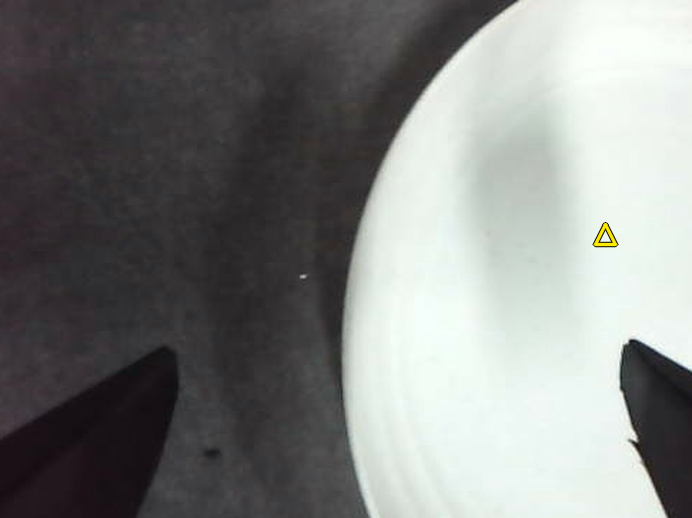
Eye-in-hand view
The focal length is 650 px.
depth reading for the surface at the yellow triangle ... 19 cm
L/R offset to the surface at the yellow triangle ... Right 6 cm
